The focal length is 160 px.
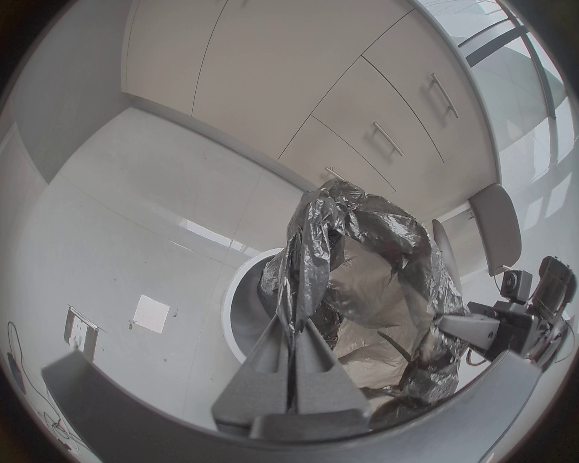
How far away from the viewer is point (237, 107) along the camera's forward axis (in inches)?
15.98

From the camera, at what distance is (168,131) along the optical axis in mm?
485

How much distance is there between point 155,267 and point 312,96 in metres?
0.65

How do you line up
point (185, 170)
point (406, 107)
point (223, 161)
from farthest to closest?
point (223, 161)
point (185, 170)
point (406, 107)

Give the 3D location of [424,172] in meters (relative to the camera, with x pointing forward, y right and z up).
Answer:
(0.444, 0.503, 0.221)

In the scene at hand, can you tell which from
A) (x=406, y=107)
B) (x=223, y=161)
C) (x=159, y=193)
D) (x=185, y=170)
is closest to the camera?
(x=406, y=107)

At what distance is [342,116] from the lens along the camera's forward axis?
38.3cm

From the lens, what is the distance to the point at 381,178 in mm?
530

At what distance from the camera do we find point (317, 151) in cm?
50.9

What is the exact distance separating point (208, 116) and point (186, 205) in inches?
12.97

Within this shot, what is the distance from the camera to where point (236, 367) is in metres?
0.35

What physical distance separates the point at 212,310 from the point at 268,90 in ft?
2.14

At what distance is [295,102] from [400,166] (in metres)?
0.42

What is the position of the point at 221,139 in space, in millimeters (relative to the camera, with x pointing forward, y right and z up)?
(583, -295, 398)

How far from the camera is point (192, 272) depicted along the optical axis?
0.40 meters

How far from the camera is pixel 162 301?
12.72 inches

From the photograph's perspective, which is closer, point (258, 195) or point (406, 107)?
point (406, 107)

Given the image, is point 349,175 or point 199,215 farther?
point 349,175

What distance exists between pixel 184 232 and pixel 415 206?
0.92 metres

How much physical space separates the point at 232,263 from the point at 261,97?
519 millimetres

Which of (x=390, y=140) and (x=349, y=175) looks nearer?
(x=390, y=140)

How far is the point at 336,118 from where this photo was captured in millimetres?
392

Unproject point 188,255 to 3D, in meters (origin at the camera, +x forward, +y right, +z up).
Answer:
(0.407, -0.296, -0.070)
